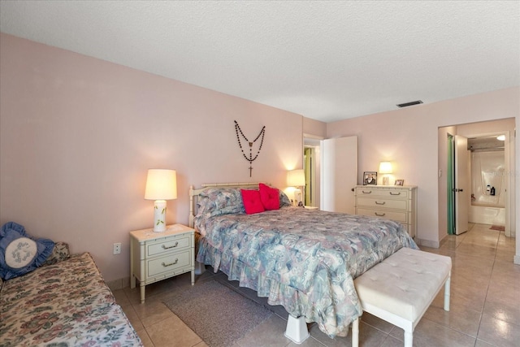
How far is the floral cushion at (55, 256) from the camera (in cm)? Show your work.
Edges: (42, 265), (70, 256)
True size ≈ 25.8 cm
Size in the image = √((70 - 42)² + (265 - 256)²) = 29 px
Focal length ≈ 230 px
Depth = focal length × true size / size in the image = 230 × 25.8 / 29 = 204.6 cm
